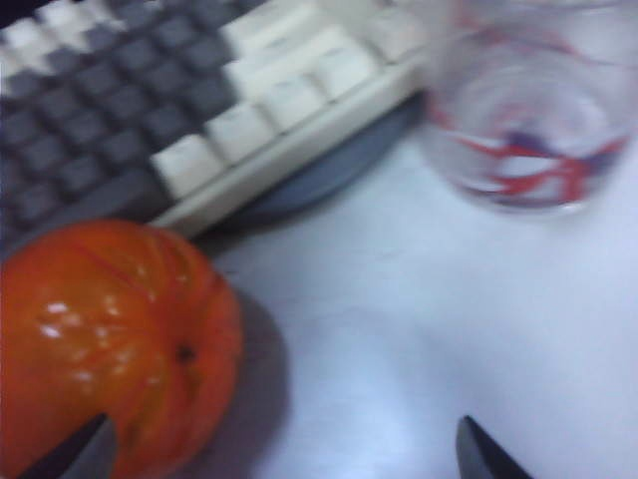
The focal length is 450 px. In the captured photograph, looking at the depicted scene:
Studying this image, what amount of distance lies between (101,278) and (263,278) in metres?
0.073

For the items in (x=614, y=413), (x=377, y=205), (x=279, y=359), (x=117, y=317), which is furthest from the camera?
(x=377, y=205)

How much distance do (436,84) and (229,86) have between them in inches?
3.09

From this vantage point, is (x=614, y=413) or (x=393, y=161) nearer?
(x=614, y=413)

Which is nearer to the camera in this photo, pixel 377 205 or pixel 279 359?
pixel 279 359

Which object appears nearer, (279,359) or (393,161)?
(279,359)

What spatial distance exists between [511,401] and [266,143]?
0.121 m

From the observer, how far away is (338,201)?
19.2 centimetres

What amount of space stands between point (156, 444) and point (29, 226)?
100mm

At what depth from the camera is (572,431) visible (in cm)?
13.5

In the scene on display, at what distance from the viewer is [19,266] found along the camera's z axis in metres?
0.120

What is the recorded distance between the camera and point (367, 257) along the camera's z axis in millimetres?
177

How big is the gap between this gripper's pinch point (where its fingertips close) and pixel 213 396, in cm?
3.9

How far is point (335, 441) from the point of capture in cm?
14.8

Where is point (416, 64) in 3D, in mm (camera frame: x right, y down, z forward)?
(33, -66, 170)

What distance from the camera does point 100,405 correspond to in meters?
0.107

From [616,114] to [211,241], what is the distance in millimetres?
153

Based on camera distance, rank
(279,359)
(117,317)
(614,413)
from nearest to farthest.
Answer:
(117,317) < (614,413) < (279,359)

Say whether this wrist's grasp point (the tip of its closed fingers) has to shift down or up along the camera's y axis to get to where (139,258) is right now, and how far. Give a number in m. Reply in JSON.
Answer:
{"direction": "up", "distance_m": 0.033}

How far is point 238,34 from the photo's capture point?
0.186 metres

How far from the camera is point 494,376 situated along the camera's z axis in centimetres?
14.7

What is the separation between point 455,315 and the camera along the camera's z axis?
0.522 ft

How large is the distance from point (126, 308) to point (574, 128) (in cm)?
13.4

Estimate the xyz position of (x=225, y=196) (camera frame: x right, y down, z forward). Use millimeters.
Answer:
(-38, -17, 171)

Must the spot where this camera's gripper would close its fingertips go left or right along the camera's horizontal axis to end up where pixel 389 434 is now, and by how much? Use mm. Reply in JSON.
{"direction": "right", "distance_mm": 29}

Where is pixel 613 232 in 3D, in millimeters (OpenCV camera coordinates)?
(102, -3, 162)

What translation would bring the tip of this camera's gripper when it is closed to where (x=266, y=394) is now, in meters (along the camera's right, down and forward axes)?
(-0.012, 0.016, 0.065)
